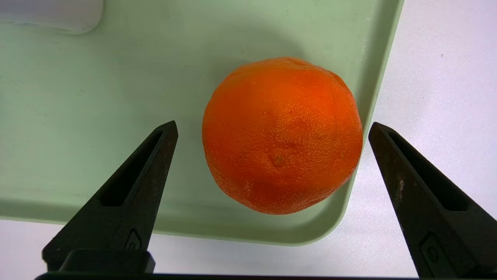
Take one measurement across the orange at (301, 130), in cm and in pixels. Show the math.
Actual size: about 6.4 cm
Edge pixels: (205, 154), (359, 116)
Size in pixels = sqrt((359 - 205)^2 + (154 - 116)^2) = 159 px
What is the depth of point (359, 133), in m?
0.100
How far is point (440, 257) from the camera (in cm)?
7.1
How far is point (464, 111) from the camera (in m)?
0.162
